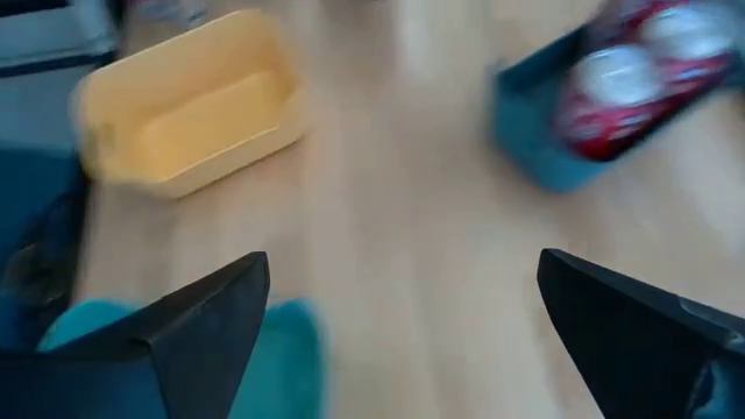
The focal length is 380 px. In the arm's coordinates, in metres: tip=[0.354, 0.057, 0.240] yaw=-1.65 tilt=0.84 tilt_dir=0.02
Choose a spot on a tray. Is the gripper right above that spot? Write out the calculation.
Tray: pixel (190, 106)
Spot straight below the gripper: (415, 359)
Error right in the picture ≈ -0.252 m
Error up in the picture ≈ 0.282 m
Picture right, in the arm's axes = (cos(yaw), sin(yaw)) = (cos(-1.65), sin(-1.65)) = (-0.079, -0.997)
Picture up, in the arm's axes = (-sin(yaw), cos(yaw)) = (0.997, -0.079)
Move = error right * picture right + error up * picture up = -0.252 * (-0.079, -0.997) + 0.282 * (0.997, -0.079) = (0.301, 0.229) m
Target = tip + move = (0.354, 0.057) + (0.301, 0.229) = (0.655, 0.286) m
Length of the move = sqrt(0.301^2 + 0.229^2) = 0.378 m
Lined up (within 0.02 m)? 0.378 >= 0.02, so no
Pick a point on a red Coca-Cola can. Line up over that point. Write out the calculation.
Red Coca-Cola can: pixel (611, 104)
Spot straight below the gripper: (415, 359)
Error right in the picture ≈ 0.150 m
Error up in the picture ≈ 0.157 m
Picture right, in the arm's axes = (cos(yaw), sin(yaw)) = (cos(-1.65), sin(-1.65)) = (-0.079, -0.997)
Picture up, in the arm's axes = (-sin(yaw), cos(yaw)) = (0.997, -0.079)
Move = error right * picture right + error up * picture up = 0.150 * (-0.079, -0.997) + 0.157 * (0.997, -0.079) = (0.145, -0.162) m
Target = tip + move = (0.354, 0.057) + (0.145, -0.162) = (0.499, -0.105) m
Length of the move = sqrt(0.145^2 + (-0.162)^2) = 0.217 m
Lined up already (within 0.02 m)? 0.217 >= 0.02, so no
